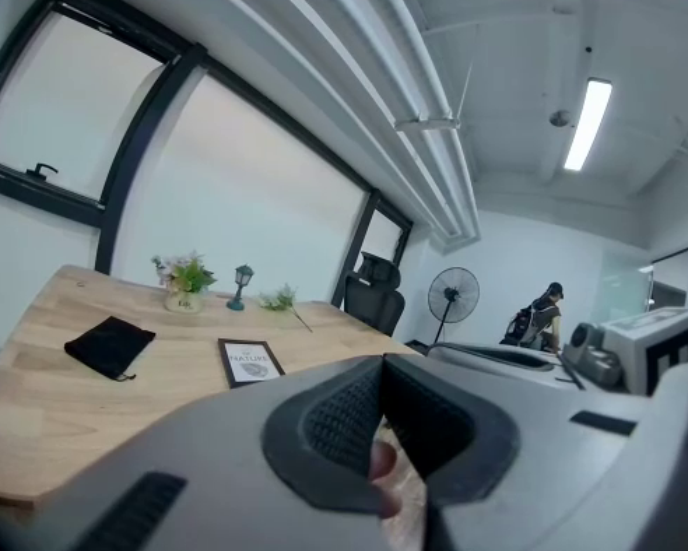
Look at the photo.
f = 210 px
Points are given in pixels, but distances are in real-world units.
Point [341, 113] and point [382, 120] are 0.31 metres apart.
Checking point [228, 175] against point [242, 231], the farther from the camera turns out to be point [242, 231].
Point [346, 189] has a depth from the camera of 1.70 metres.
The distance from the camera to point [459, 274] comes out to 2.58 metres.
